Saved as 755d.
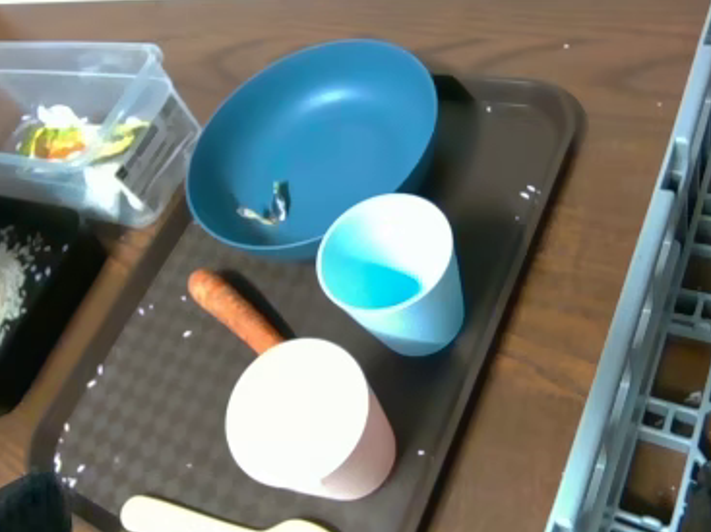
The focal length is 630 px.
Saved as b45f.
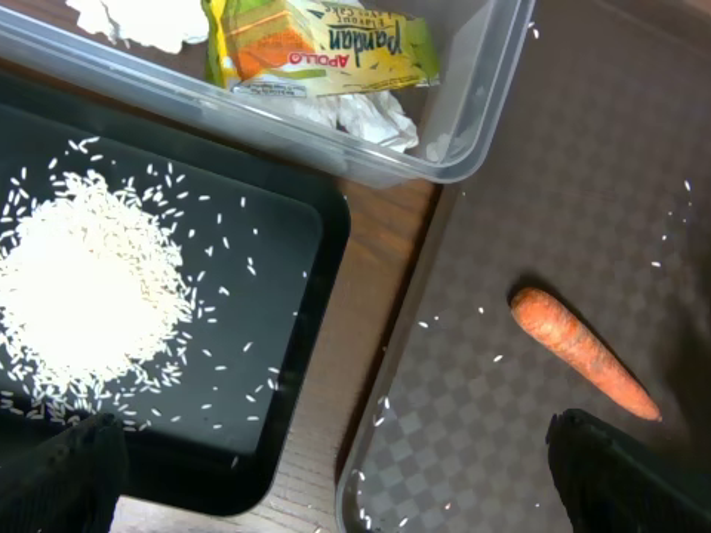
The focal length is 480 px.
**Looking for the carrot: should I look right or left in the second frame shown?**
Right.

